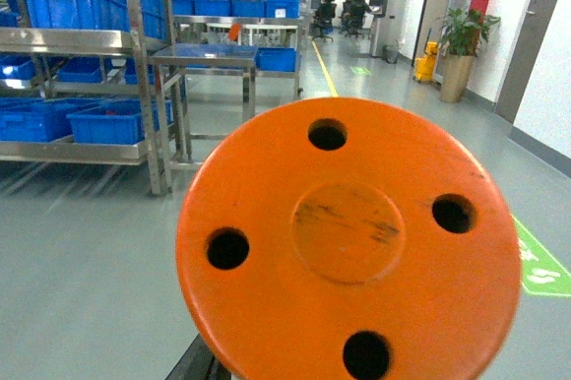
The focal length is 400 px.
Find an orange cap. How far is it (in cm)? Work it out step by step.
Location: (347, 256)
Edge pixels: (193, 182), (503, 337)
Span in pixels = sqrt((503 - 193)^2 + (337 - 182)^2) = 347 px
Actual span: about 6.5 cm
Distance = focal length * actual span / span in pixels = 400 * 6.5 / 347 = 7.5 cm
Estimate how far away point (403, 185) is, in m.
0.080
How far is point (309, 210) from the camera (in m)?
0.081
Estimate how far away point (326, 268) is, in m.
0.077
